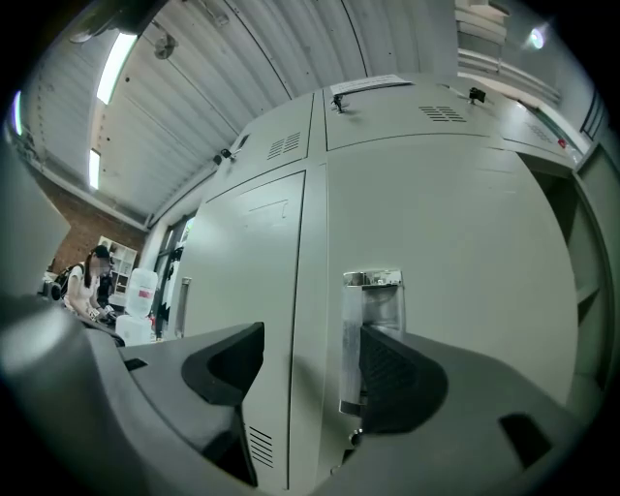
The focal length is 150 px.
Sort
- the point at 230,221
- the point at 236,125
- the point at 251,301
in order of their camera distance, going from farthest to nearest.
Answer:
the point at 236,125
the point at 230,221
the point at 251,301

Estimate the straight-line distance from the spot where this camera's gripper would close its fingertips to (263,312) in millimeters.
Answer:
51

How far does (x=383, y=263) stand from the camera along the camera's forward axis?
109mm

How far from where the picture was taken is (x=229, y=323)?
146 mm

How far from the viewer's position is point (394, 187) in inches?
5.04

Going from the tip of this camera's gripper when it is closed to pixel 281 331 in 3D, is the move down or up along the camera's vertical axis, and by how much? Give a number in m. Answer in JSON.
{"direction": "down", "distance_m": 0.021}

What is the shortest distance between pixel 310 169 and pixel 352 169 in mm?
59

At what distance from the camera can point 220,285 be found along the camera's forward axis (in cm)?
17.2

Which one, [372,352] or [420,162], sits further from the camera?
[420,162]

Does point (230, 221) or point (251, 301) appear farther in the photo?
point (230, 221)

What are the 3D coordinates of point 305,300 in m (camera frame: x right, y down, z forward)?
(-0.005, 0.044, 0.123)

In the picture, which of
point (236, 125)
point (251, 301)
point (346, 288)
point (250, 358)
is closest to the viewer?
point (250, 358)

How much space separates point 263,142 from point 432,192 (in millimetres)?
354

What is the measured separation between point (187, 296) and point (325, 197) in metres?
0.27

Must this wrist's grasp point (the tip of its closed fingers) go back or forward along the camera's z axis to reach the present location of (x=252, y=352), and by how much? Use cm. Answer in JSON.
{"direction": "back", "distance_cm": 3.4}

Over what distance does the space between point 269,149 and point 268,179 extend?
0.11 m

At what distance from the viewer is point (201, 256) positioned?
0.22 metres

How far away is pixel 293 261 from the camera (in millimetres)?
143

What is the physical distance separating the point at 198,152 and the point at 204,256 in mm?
2276

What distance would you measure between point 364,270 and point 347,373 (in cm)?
8.1

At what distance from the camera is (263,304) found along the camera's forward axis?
138 mm

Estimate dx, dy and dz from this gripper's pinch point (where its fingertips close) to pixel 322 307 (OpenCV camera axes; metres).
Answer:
(0.016, -0.005, 0.010)

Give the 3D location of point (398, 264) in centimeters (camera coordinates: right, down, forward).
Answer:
(6.8, 1.2, 10.4)

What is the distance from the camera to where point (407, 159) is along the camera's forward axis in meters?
0.13

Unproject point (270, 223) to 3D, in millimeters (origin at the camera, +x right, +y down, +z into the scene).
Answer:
(-50, -33, 175)

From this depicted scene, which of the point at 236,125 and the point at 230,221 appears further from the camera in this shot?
the point at 236,125

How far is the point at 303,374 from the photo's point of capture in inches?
3.92
